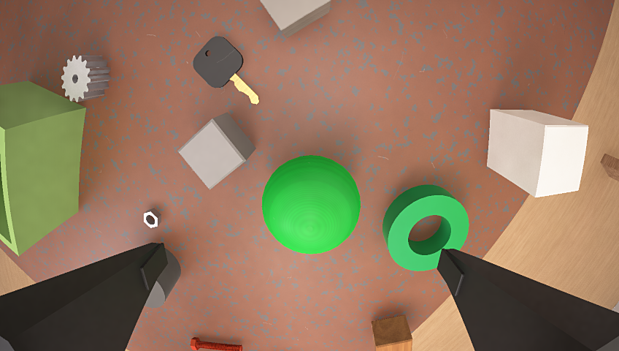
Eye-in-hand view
Measure the sideways offset of the gear at <85, 77> from the jaws. [meters] left by 0.148 m
please estimate depth for the key at <222, 66>
[meters] ~0.166 m
How much must you move, and which ways, to put your fingers on the cube at <217, 150>? [meters] left by 0.048 m; up by 0.027 m; forward by 0.068 m
Horizontally speaking, is the roll of tape at <413, 211> right of the tool tip? Reply YES or NO. YES
I need to line up with the block at <537, 151>. How far sideways? [meters] right by 0.128 m
how far in front of the tool tip is the ball at <311, 204>, along the approach
[meters] ~0.043 m
Along the gripper's pointing direction, how far is the fingertip plane from the surface at <332, 338>? [meters] ~0.105 m
Forward gap along the gripper's pointing direction between gripper tips and the nut at <150, 220>? [meters] ~0.101 m
